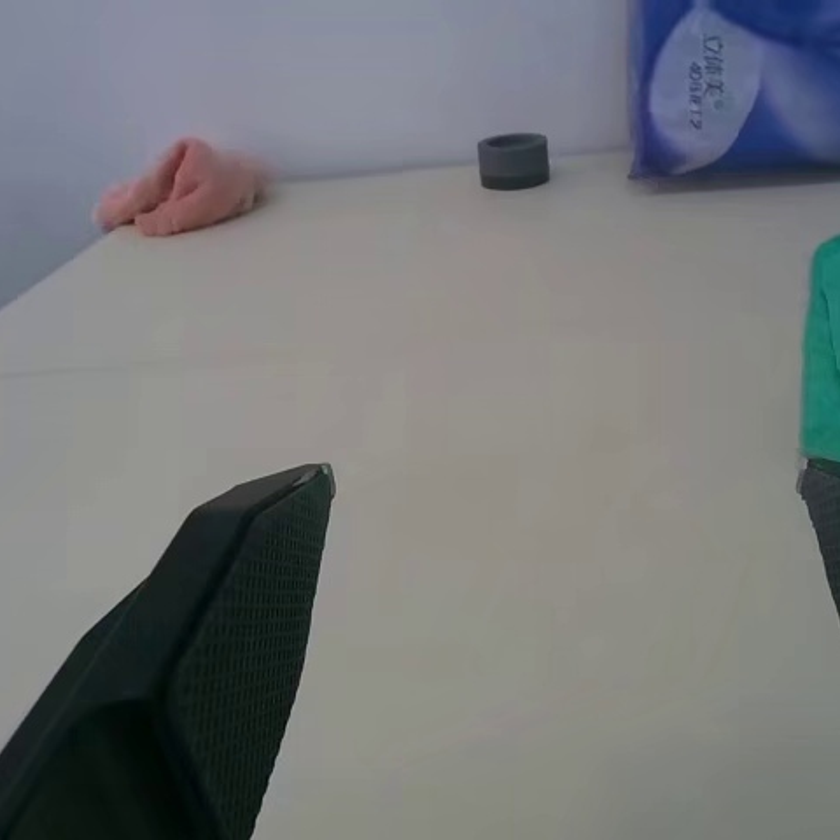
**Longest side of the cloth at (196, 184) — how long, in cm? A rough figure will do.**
15 cm

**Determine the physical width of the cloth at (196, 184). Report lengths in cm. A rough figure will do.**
7 cm

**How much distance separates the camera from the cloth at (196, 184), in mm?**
579 mm

